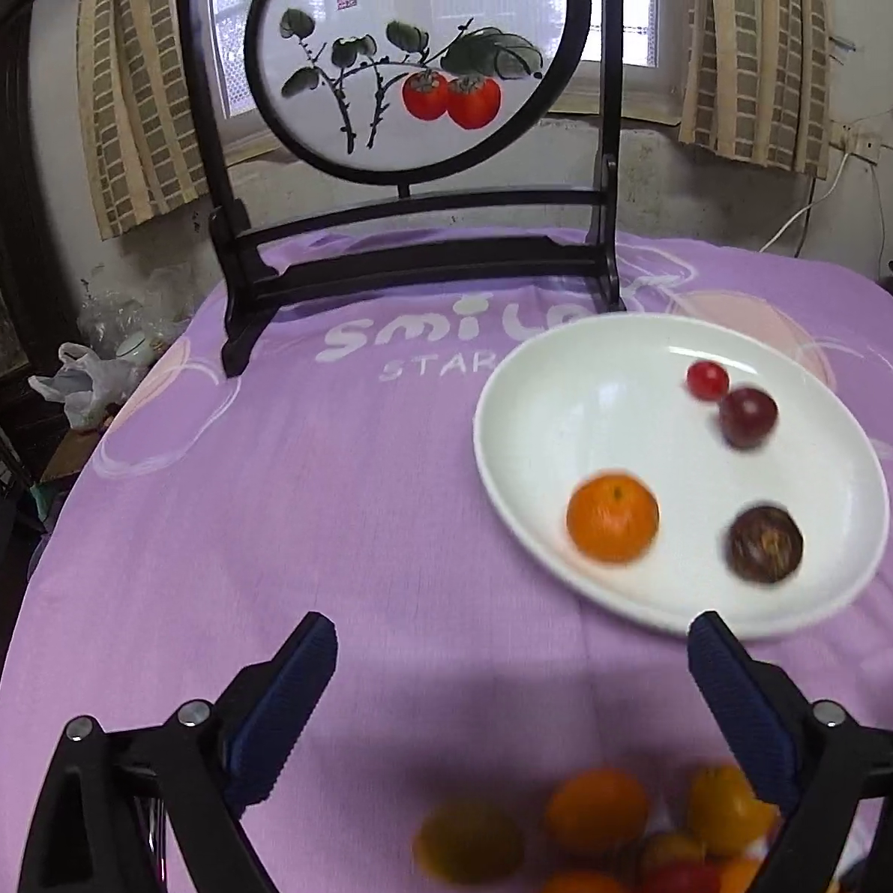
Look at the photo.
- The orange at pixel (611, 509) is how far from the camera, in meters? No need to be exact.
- The orange at pixel (611, 509) sits about 0.20 m away.
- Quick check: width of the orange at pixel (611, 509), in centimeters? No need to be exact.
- Around 4 cm, I'd say.
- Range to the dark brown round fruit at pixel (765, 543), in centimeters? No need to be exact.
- I'd say 20 cm.
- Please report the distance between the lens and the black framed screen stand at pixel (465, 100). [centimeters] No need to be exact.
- Looks like 24 cm.
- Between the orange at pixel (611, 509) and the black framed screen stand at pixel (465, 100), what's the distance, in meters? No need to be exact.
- My estimate is 0.31 m.
